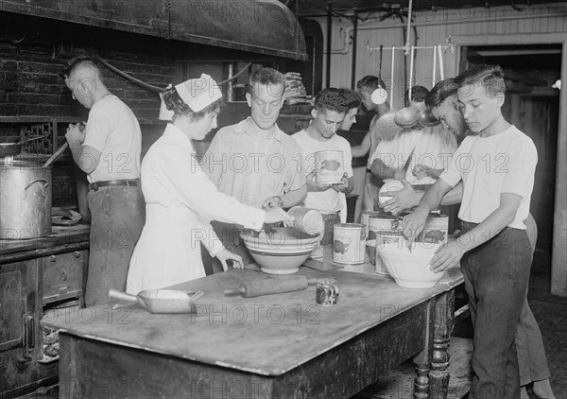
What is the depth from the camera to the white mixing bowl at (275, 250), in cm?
338.1
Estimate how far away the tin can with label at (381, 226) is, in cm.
394.9
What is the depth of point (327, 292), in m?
2.916
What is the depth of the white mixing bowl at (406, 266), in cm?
326.4
